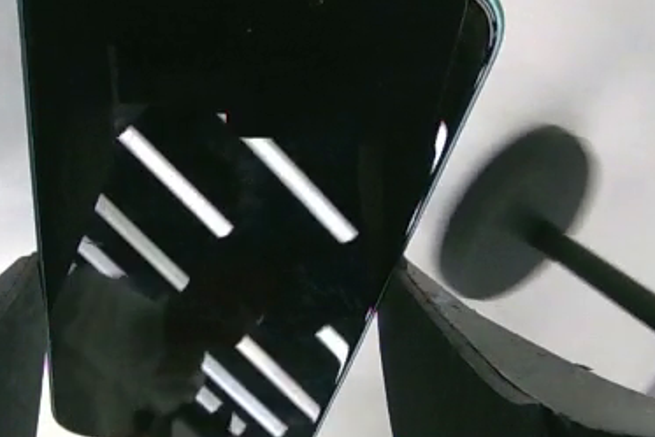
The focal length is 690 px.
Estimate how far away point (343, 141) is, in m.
0.114
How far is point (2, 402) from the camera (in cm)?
10.1
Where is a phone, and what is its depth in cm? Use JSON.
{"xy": [253, 90], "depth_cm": 10.7}
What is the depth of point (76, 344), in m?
0.146
